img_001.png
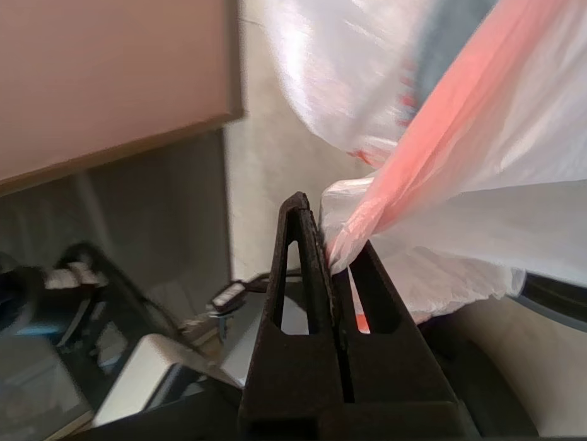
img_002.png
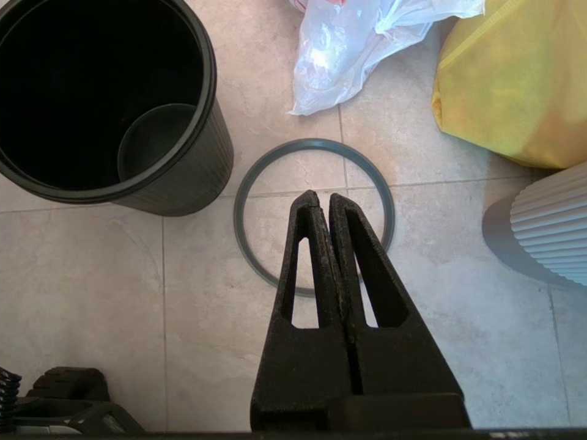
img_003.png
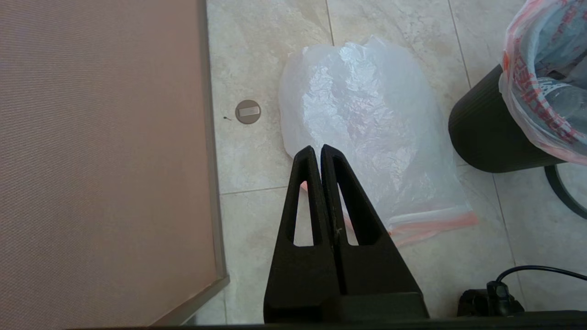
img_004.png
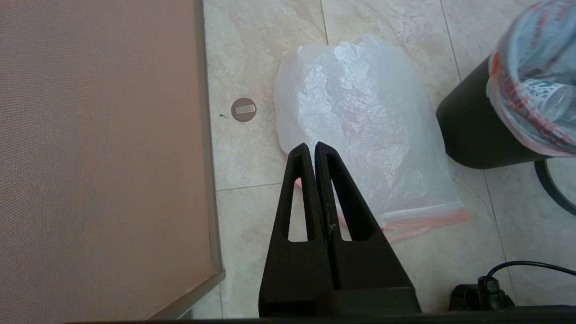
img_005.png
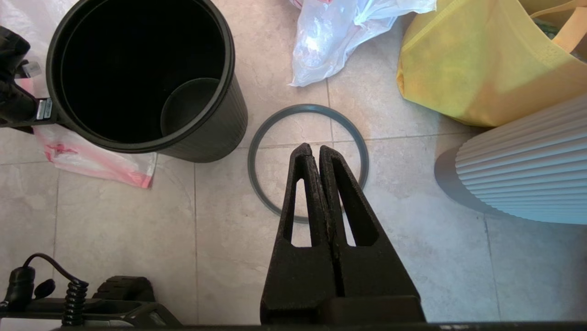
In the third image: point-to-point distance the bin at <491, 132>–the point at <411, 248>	0.28 m.
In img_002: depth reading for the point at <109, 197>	0.38 m.
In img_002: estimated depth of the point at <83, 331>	0.62 m.
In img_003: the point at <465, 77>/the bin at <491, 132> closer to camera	The bin at <491, 132>.
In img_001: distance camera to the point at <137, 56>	0.64 m.
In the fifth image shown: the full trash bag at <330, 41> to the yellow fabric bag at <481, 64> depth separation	0.12 m.
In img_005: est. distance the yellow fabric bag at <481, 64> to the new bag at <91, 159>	0.74 m.
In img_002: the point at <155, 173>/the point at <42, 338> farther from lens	The point at <42, 338>.
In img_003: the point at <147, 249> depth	0.35 m.
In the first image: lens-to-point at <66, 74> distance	0.59 m.
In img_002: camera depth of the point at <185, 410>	0.60 m.
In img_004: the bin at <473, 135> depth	0.55 m.
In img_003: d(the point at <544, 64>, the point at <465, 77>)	0.25 m.
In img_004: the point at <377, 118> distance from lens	0.54 m.
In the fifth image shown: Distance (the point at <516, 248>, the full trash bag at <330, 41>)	0.58 m.
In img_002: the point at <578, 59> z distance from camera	0.37 m.
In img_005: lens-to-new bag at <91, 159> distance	0.59 m.
